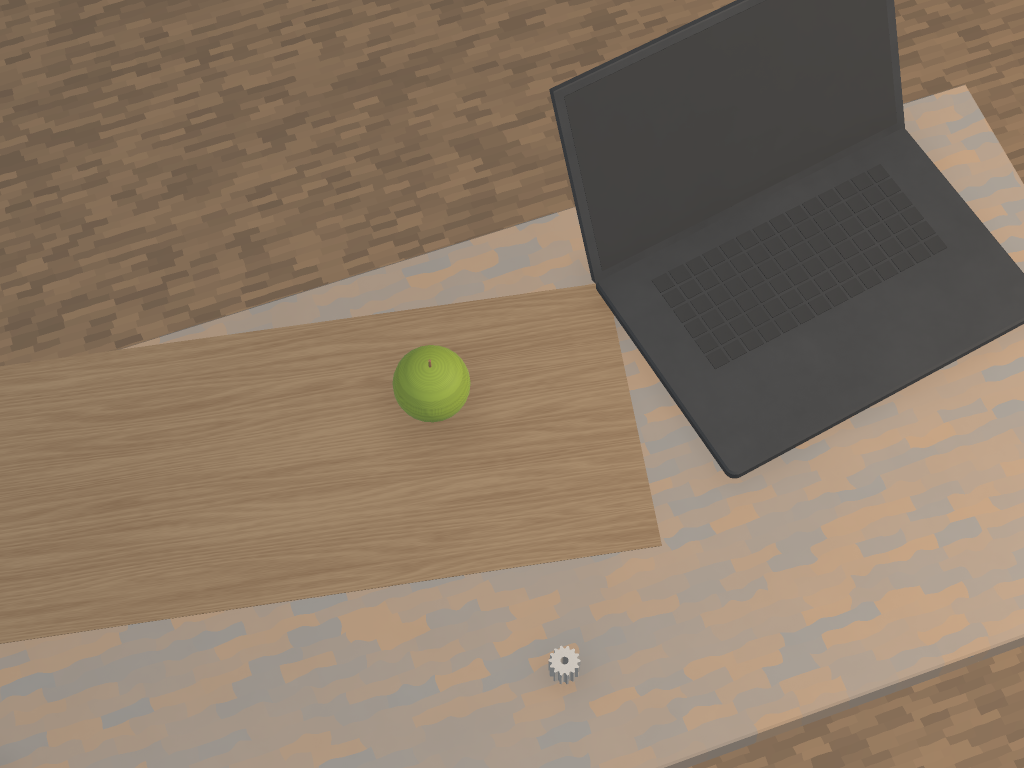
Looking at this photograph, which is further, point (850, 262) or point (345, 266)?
point (345, 266)

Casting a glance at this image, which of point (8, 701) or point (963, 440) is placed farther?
point (963, 440)

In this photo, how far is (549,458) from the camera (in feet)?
6.063

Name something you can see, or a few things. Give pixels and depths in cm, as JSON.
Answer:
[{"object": "laptop", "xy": [776, 222], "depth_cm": 195.2}]

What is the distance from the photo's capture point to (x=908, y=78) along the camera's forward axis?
9.798ft

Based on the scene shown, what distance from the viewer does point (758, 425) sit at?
185.0 cm

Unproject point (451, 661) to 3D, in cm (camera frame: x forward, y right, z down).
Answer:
(175.6, -5.2, 24.0)

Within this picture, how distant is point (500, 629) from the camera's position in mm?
1770

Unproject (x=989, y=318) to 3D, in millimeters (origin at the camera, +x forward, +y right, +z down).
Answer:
(1902, 447, -61)

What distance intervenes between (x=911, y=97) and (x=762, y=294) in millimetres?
1161

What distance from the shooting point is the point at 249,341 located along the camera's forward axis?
1908mm

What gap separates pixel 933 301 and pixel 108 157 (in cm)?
143.1

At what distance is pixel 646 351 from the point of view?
74.28 inches

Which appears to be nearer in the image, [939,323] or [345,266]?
[939,323]

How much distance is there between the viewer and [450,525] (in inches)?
71.53

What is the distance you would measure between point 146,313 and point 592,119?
3.777 feet

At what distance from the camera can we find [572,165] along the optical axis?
183.4 centimetres

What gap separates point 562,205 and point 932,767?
3.067 ft
